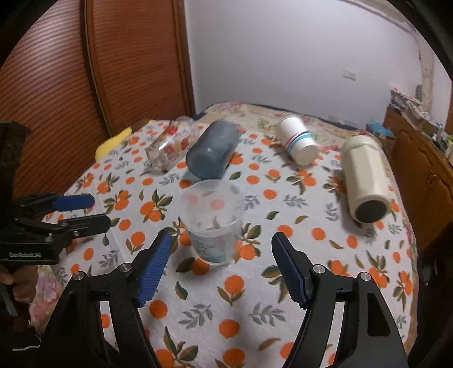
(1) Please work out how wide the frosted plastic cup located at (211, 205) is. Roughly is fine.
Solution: 5 centimeters
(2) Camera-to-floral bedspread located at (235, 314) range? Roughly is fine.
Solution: 14 centimeters
